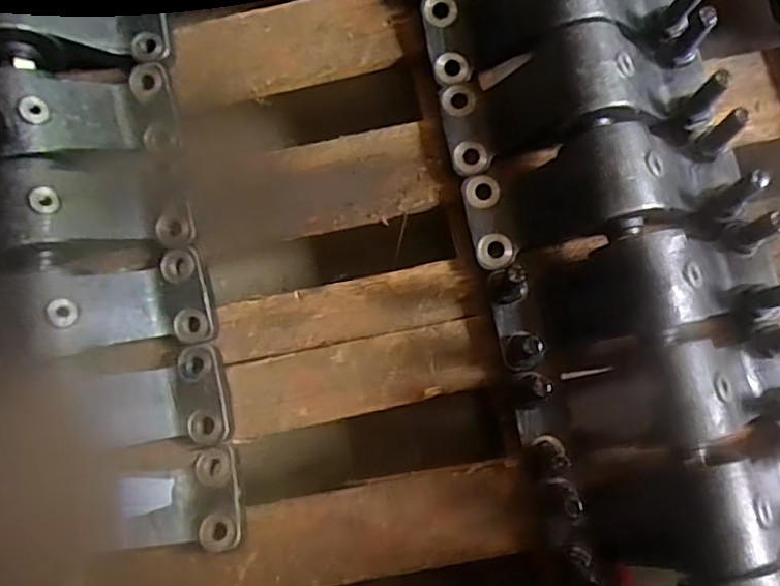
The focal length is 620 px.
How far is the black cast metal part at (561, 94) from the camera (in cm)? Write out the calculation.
Opposite edges: (435, 76), (708, 78)
True size ≈ 22.1 cm
Apparent size = sqrt((708 - 435)^2 + (78 - 76)^2) = 273 px
Distance = focal length * true size / apparent size = 620 * 22.1 / 273 = 50.2 cm
